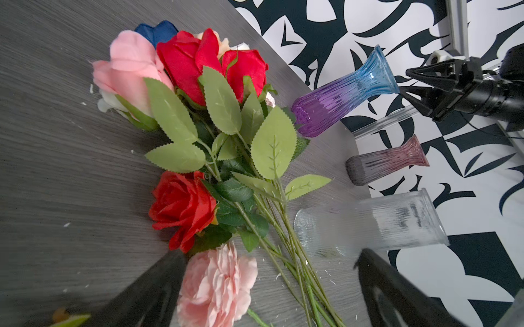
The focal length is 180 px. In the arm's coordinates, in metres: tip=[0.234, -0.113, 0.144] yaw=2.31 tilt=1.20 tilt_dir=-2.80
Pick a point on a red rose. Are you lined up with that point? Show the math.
Red rose: pixel (184, 206)
Spot straight below the gripper: (165, 271)
Gap right in the image ≈ -0.015 m (measured in the arm's xy plane; from this camera angle, the point appears right of the landing spot)
Gap up in the image ≈ 0.044 m
Image right, in the arm's axes = (cos(yaw), sin(yaw)) = (cos(2.31), sin(2.31)) = (-0.674, 0.739)
Image up, in the arm's axes = (-sin(yaw), cos(yaw)) = (-0.739, -0.674)
Move = gap right × image right + gap up × image up = -0.015 × (-0.674, 0.739) + 0.044 × (-0.739, -0.674) = (-0.022, -0.041) m
New position = tip + move = (0.234, -0.113) + (-0.022, -0.041) = (0.212, -0.154) m
Length of the move = √((-0.022)² + (-0.041)²) = 0.047 m
Lined up (within 0.02 m)? 0.047 ≥ 0.02, so no
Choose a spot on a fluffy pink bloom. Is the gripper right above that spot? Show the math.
Fluffy pink bloom: pixel (135, 63)
Spot straight below the gripper: (165, 271)
Gap right in the image ≈ -0.087 m
Gap up in the image ≈ 0.109 m
Image right, in the arm's axes = (cos(yaw), sin(yaw)) = (cos(2.31), sin(2.31)) = (-0.674, 0.739)
Image up, in the arm's axes = (-sin(yaw), cos(yaw)) = (-0.739, -0.674)
Move = gap right × image right + gap up × image up = -0.087 × (-0.674, 0.739) + 0.109 × (-0.739, -0.674) = (-0.022, -0.138) m
New position = tip + move = (0.234, -0.113) + (-0.022, -0.138) = (0.212, -0.251) m
Length of the move = √((-0.022)² + (-0.138)²) = 0.140 m
Lined up (within 0.02 m)? 0.140 ≥ 0.02, so no
